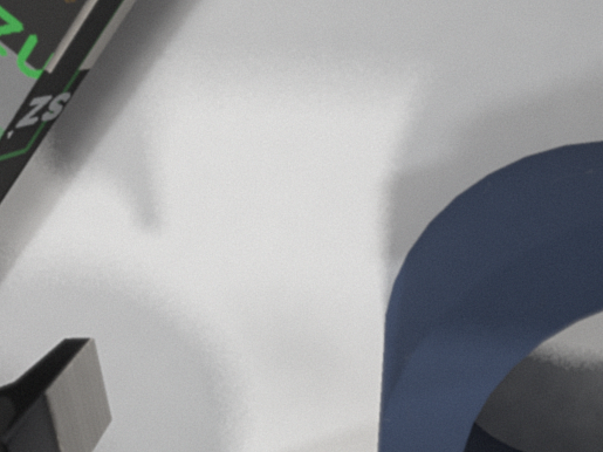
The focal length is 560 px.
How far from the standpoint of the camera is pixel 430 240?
0.406 ft

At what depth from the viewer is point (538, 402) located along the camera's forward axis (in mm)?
145

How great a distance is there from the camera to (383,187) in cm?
13.4

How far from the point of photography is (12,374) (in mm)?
170

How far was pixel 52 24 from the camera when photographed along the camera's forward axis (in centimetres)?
11.8

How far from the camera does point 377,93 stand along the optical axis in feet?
0.415

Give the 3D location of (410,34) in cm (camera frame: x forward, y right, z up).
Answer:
(12.1, 2.4, 4.2)

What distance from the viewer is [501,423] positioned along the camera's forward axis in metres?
0.149

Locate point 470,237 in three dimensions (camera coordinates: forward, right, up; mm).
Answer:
(104, 33, -2)

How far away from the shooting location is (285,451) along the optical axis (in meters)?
0.164

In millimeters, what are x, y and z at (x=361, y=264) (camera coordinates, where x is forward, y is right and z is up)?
(141, 16, -10)

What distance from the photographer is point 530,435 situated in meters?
0.149
